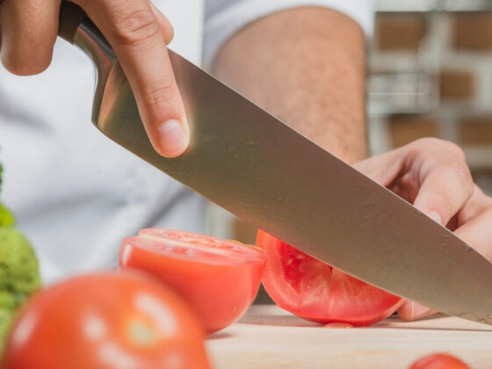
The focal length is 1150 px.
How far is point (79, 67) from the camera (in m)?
0.722
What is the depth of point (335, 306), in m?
0.556
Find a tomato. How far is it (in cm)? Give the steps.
Position in the image: (198, 271)
Opposite edges: (123, 241), (255, 293)
Span in the image = sqrt((255 - 123)**2 + (293 - 241)**2) = 142 px
Physical span ~ 6.2 cm
Distance = focal length * physical span / span in the image = 1150 * 6.2 / 142 = 50.2 cm
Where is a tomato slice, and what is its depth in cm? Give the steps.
Position in the image: (320, 288)
Opposite edges: (256, 244), (387, 316)
Span in the image = sqrt((387 - 256)**2 + (316 - 244)**2) = 149 px
Physical span ~ 7.3 cm
Distance = focal length * physical span / span in the image = 1150 * 7.3 / 149 = 56.3 cm
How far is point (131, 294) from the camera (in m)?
0.374
